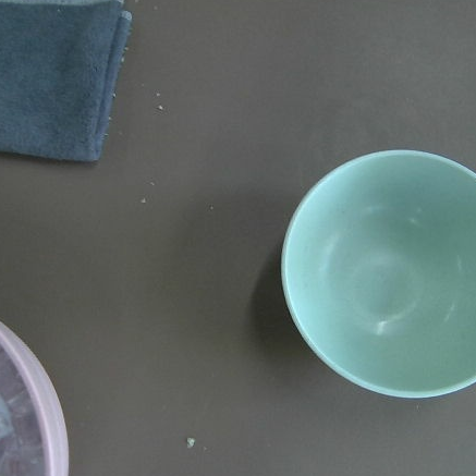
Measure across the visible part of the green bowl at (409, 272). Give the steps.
Actual size ≈ 13.3 cm
Opposite edges: (407, 150), (407, 397)
Apparent size = 397 − 150 = 247 px
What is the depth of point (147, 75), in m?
0.357
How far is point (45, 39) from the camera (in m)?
0.353
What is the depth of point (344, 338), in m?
0.298
